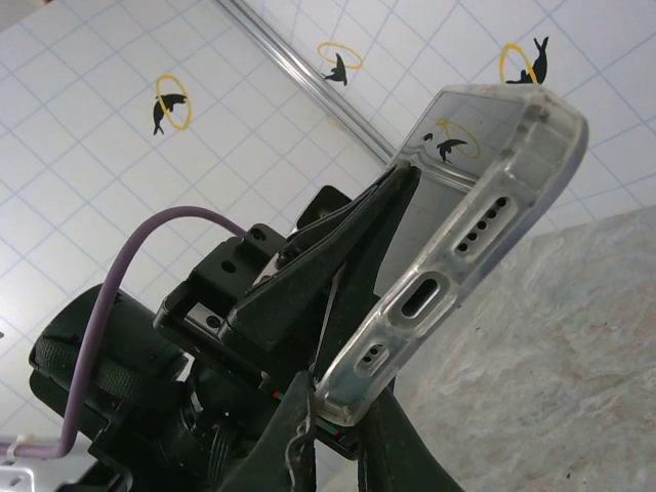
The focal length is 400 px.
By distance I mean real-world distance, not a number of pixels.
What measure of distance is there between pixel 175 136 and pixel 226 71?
0.171 meters

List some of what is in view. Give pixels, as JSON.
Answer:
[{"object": "clear phone case", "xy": [451, 297]}]

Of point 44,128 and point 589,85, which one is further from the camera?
point 44,128

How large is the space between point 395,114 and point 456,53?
0.195 meters

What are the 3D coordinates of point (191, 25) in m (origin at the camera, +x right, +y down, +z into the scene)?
(-0.279, -0.440, 0.789)

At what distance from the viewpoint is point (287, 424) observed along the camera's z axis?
68 millimetres

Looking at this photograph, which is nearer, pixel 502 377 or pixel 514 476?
pixel 514 476

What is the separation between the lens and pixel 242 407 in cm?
16.8

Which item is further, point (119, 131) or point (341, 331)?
point (119, 131)

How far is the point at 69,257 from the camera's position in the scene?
2.199 ft

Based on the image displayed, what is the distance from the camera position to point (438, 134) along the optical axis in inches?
4.98

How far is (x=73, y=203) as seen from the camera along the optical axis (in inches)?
26.94

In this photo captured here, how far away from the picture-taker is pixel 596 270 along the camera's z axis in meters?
0.518

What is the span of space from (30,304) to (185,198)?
301mm

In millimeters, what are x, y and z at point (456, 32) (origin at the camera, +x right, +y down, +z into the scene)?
(173, -297, 551)

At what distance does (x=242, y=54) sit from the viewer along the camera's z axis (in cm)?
80.9

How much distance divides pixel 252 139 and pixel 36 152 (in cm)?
37.1

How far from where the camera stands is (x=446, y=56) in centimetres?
59.1
